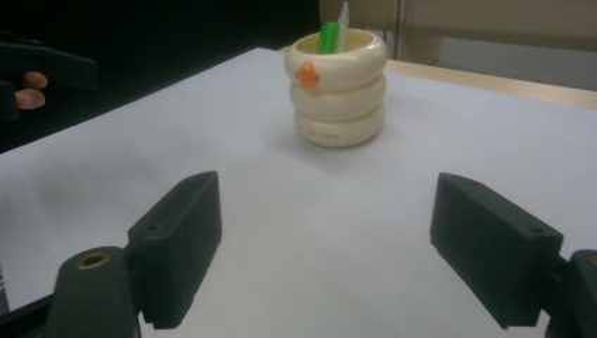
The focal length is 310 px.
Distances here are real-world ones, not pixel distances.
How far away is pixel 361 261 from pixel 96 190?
287 millimetres

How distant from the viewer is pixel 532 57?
194.7 centimetres

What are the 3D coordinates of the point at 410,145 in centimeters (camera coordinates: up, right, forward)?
(2.5, 11.7, 31.6)

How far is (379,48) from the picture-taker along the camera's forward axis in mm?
283

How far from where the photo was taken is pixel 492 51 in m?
2.132

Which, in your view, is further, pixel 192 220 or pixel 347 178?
pixel 347 178

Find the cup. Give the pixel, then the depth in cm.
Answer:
[338,86], 27.9 cm

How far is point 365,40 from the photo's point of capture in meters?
0.319

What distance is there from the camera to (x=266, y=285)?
21.2 cm

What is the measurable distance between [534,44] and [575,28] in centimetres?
13.3

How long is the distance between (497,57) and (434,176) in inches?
90.50

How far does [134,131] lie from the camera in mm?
426

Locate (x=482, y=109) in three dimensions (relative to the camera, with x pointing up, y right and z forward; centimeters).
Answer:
(7.1, 21.6, 35.5)

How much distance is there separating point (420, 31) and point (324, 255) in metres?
1.731

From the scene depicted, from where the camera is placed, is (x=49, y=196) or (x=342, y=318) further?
(x=49, y=196)

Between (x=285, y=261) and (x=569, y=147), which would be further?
(x=569, y=147)

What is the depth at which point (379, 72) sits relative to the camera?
0.938ft

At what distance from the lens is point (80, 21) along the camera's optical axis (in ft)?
1.913
